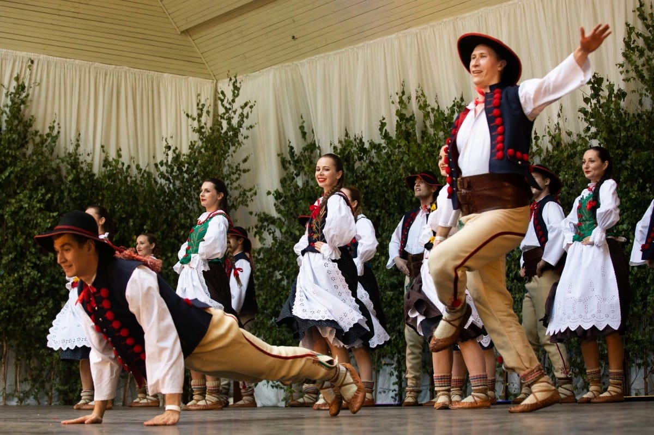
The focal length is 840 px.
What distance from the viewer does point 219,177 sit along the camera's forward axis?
894cm

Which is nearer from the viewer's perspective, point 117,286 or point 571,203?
point 117,286

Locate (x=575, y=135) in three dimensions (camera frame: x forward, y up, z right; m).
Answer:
(6.87, 0.67, 2.03)

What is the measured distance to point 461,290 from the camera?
3596 mm

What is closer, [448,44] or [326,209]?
[326,209]

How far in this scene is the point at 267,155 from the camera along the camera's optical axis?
9133 mm

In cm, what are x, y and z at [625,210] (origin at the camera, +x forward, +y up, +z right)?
(633, 5, 225)

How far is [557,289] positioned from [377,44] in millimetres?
3716

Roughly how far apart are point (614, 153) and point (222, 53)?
4.94 m

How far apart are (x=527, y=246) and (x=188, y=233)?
13.3ft

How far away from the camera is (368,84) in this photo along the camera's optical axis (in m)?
8.49

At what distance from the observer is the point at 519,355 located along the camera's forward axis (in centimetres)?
365

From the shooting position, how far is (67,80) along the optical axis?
9008 mm

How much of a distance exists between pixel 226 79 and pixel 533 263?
4911mm

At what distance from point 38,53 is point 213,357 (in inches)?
252

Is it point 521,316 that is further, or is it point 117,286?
point 521,316

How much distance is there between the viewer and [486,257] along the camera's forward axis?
3525mm

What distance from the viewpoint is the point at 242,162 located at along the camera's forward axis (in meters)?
9.18

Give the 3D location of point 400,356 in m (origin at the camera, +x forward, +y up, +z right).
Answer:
(7.46, -1.24, 0.65)

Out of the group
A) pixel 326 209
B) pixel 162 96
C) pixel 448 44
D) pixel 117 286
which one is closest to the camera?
pixel 117 286

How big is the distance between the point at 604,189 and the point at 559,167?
1282mm

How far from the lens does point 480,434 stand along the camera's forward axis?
8.46 ft

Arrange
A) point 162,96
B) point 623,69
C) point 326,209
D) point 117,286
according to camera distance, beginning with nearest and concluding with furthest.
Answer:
point 117,286, point 326,209, point 623,69, point 162,96
